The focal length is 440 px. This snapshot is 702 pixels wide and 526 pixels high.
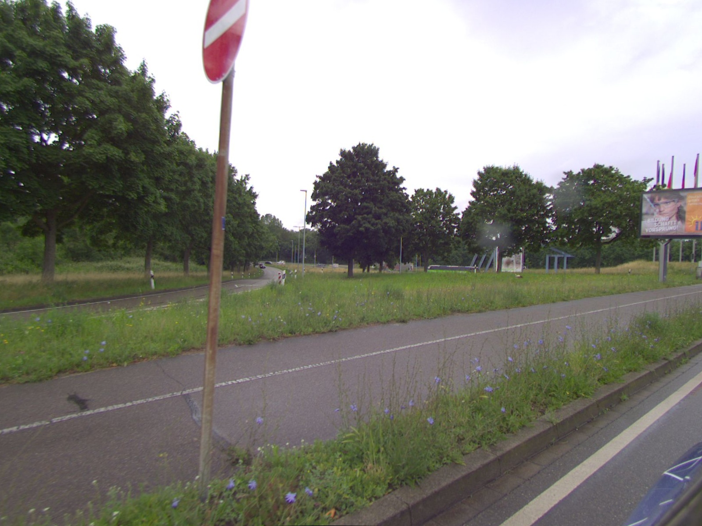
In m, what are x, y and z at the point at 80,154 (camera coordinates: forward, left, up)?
(16.79, 10.82, 4.15)

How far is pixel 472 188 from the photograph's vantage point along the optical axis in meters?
57.6

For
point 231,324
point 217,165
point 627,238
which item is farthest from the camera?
point 627,238

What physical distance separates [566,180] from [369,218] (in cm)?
2599

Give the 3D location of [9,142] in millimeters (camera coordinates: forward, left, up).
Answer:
(15025, 12308, 4191)

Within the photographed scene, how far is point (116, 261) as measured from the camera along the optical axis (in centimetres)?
7378

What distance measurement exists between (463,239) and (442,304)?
5289 cm

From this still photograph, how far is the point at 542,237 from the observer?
55031mm

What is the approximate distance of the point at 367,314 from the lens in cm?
867

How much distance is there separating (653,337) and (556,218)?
51.2 metres

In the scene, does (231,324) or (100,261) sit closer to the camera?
(231,324)

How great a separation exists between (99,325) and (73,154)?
1305cm

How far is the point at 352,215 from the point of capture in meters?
48.1

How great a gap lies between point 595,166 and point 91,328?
56521 millimetres

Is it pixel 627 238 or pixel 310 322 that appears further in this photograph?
pixel 627 238

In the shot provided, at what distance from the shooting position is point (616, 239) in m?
54.8

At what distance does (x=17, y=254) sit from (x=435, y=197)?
53855 millimetres

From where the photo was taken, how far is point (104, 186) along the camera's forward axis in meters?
17.4

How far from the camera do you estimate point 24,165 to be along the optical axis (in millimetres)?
17533

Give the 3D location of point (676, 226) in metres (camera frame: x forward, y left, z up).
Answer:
(26.54, -19.02, 2.05)

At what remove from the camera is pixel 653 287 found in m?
21.1

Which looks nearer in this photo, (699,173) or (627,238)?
(627,238)

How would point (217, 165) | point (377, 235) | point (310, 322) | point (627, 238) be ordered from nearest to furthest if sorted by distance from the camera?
point (310, 322) < point (217, 165) < point (377, 235) < point (627, 238)
